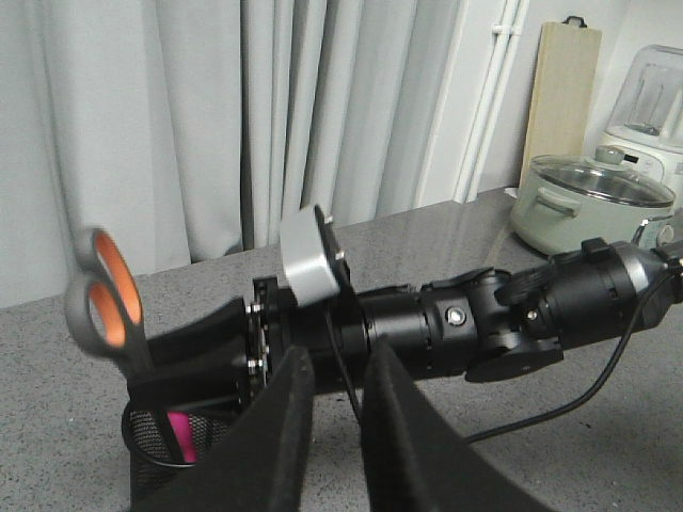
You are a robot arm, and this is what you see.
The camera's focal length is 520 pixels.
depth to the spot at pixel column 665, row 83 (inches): 45.2
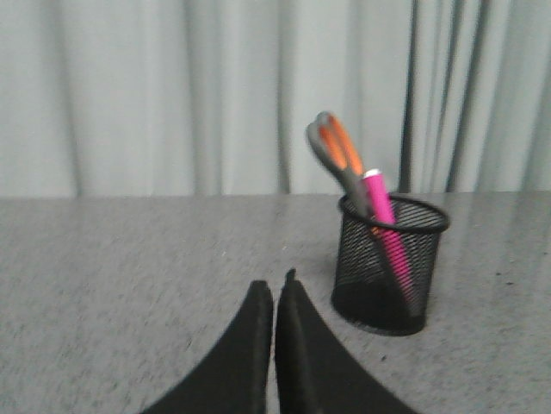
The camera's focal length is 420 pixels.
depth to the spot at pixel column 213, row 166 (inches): 25.6
